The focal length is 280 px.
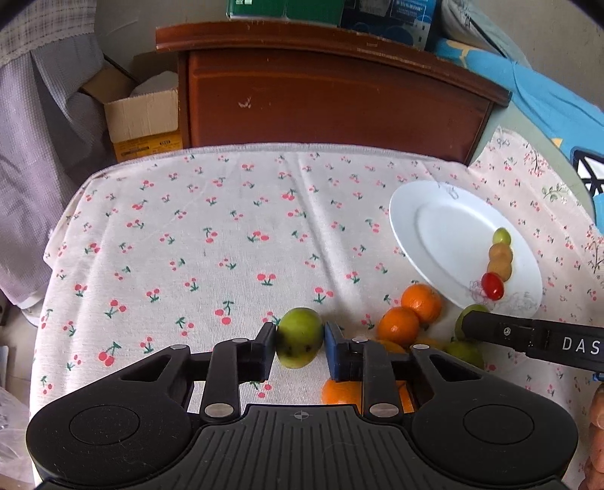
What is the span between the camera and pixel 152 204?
0.246m

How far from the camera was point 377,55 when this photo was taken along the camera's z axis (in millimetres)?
239

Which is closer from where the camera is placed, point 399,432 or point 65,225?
point 399,432

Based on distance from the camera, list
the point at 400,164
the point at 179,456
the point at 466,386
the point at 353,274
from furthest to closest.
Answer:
the point at 400,164
the point at 353,274
the point at 466,386
the point at 179,456

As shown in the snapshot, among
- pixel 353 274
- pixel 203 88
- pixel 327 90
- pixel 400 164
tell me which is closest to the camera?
pixel 353 274

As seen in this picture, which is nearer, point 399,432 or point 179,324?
point 399,432

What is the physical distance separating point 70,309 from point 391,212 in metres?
0.296

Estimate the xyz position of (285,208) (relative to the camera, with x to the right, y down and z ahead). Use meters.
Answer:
(-0.015, -0.050, 0.265)

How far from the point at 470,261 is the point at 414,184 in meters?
0.115

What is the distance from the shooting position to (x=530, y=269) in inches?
9.77

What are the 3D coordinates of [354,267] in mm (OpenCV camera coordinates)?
(43, 5, 228)

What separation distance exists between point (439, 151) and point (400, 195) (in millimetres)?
179

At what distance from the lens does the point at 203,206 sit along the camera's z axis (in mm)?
253

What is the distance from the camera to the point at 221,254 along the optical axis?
0.718ft

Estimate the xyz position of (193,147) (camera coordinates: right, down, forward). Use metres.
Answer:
(-0.130, -0.135, 0.300)

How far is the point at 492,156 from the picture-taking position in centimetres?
36.1

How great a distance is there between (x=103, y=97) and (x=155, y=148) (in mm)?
141

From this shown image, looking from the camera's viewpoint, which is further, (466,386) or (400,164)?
(400,164)

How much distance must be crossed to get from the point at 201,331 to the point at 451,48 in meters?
0.633

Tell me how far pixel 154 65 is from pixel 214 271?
2.002ft

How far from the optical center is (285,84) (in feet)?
0.865

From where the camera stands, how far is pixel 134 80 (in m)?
0.476

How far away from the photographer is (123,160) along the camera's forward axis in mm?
390
